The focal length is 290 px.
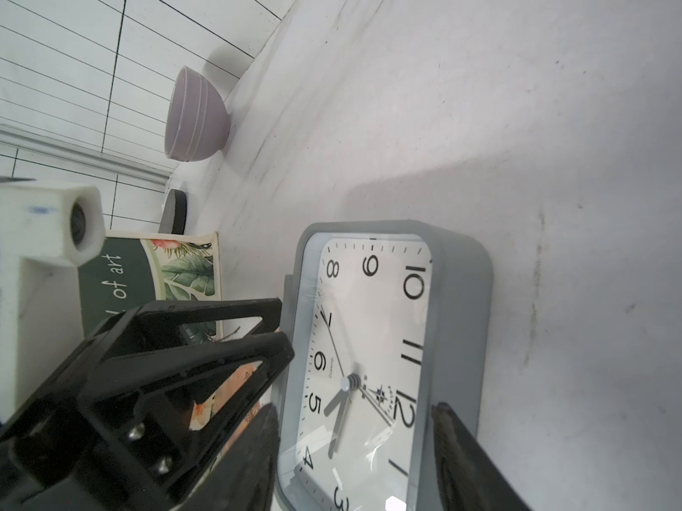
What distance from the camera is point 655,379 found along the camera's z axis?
85mm

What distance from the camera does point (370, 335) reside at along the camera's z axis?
5.35 inches

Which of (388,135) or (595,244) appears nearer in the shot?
(595,244)

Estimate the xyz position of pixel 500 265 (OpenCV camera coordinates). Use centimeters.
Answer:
(7.1, 0.4, 12.3)

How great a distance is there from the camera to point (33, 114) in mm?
578

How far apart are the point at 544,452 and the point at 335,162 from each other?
0.196 metres

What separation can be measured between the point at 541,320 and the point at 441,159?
0.086m

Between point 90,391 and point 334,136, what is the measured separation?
197 millimetres

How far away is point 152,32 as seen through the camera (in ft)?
1.279

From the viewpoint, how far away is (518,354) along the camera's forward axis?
11.4 cm

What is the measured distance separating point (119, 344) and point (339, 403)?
114 millimetres

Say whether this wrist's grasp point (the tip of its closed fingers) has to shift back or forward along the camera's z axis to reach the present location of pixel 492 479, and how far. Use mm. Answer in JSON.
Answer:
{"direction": "back", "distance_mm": 33}

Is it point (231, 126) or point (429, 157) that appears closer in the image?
point (429, 157)

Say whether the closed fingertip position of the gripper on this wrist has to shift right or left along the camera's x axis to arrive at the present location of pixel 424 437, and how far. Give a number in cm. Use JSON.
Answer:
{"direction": "right", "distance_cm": 2.4}

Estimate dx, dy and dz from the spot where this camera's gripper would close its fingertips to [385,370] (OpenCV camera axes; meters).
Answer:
(0.014, -0.003, 0.031)

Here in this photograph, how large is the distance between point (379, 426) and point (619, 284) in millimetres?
104

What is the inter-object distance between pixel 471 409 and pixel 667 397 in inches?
2.38

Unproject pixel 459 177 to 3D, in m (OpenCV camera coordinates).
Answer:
(0.060, -0.037, 0.141)

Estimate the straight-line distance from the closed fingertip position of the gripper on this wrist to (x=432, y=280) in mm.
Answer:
51

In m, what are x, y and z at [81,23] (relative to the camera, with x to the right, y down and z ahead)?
(-0.333, -0.279, 0.386)

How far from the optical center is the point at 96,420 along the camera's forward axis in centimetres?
11.4

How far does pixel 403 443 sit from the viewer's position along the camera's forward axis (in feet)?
0.373

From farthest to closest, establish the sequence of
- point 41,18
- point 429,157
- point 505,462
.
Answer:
point 41,18, point 429,157, point 505,462

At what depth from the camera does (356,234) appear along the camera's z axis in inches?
5.75

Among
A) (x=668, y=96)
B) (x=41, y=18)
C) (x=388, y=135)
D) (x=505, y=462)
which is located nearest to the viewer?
(x=668, y=96)

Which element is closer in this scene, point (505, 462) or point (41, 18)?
point (505, 462)

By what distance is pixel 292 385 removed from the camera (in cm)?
17.3
